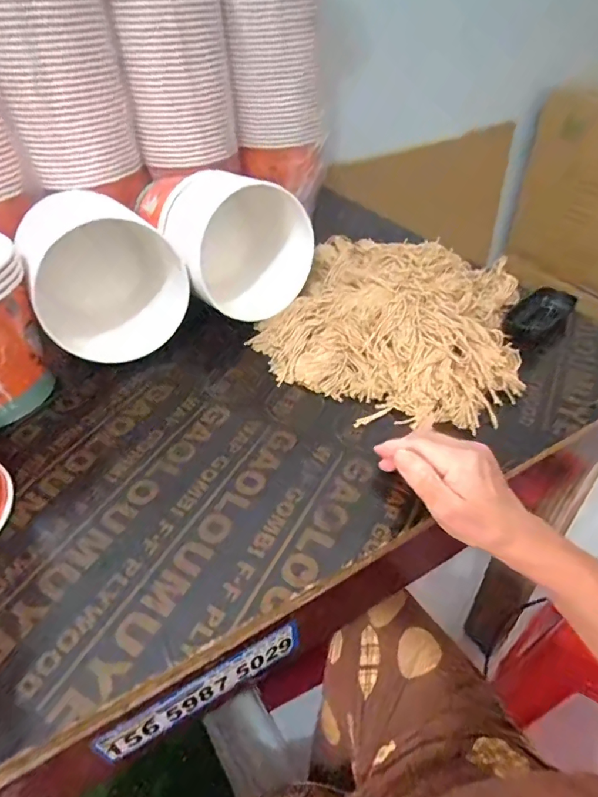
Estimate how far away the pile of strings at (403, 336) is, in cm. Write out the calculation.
Endpoints: (246, 343), (509, 343)
Physical size ≈ 32.8 cm
Size in pixels = 509 - 246 = 263 px
Focal length ≈ 470 px
Depth = focal length * physical size / size in pixels = 470 * 32.8 / 263 = 58.6 cm
